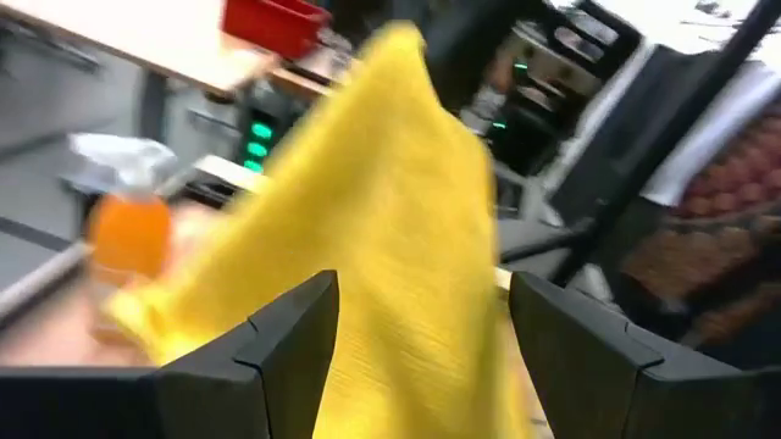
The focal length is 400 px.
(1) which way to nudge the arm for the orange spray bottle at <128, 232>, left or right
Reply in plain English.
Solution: Confirmed: left.
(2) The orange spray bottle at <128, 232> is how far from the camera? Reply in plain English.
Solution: I'd estimate 40.6cm.
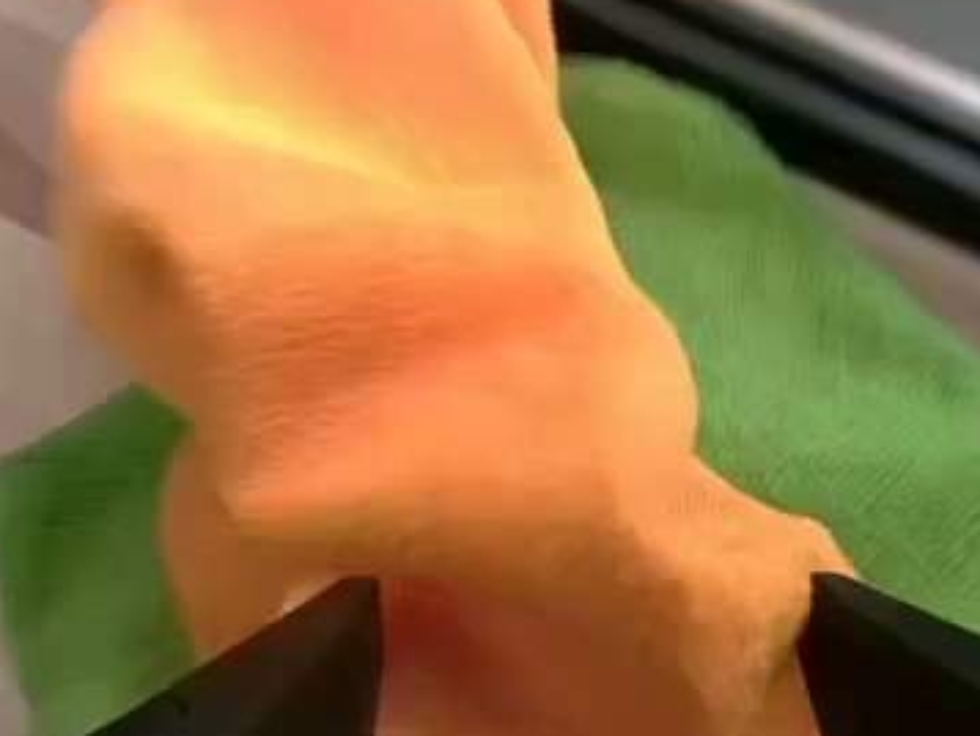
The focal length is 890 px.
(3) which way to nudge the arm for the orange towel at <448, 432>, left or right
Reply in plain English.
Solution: Confirmed: left.
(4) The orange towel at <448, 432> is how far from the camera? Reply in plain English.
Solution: I'd estimate 11.1cm.
